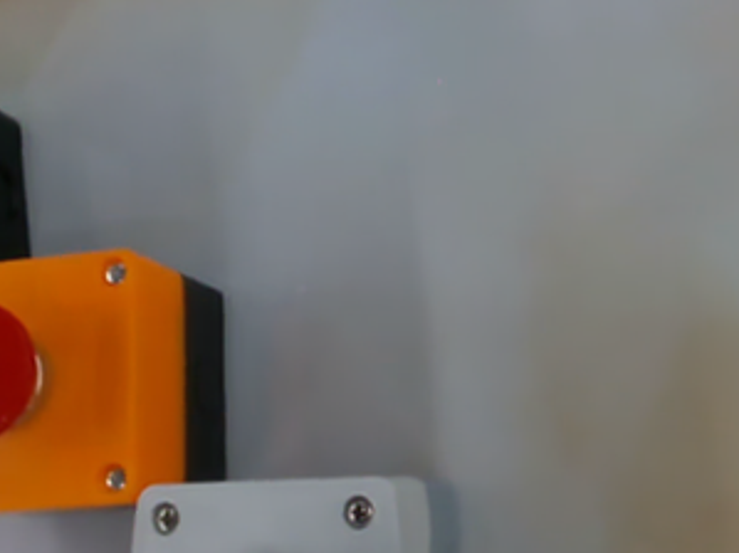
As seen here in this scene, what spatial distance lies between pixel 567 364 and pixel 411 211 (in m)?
0.073

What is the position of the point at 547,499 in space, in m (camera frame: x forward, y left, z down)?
(0.340, -0.055, 0.069)

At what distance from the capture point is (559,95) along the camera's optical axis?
0.363 meters

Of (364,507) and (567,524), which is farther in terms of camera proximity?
(567,524)

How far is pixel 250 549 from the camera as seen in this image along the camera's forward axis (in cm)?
28.6

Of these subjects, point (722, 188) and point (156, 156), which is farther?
point (156, 156)

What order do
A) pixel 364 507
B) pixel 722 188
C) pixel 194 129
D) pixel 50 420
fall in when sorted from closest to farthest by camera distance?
pixel 364 507, pixel 50 420, pixel 722 188, pixel 194 129

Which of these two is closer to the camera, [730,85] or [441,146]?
[730,85]

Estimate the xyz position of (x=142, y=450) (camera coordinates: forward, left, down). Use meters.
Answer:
(0.315, 0.063, 0.049)

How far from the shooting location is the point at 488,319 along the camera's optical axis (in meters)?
0.356

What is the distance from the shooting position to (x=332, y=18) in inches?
15.45

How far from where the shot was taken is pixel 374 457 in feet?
1.176

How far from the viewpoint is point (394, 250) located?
1.213 ft

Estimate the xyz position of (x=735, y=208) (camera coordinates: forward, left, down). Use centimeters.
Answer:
(34.0, -11.3, -2.1)

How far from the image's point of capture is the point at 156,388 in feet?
1.077

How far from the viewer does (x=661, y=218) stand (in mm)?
346

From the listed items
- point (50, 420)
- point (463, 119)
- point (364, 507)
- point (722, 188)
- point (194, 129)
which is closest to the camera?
point (364, 507)

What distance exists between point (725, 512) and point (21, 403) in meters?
0.202

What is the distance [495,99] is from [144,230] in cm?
13.1

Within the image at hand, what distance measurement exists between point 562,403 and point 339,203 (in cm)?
10.1

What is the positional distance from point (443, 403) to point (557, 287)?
0.170 feet

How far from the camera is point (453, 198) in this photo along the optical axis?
367 millimetres

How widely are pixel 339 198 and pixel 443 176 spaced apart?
36 mm
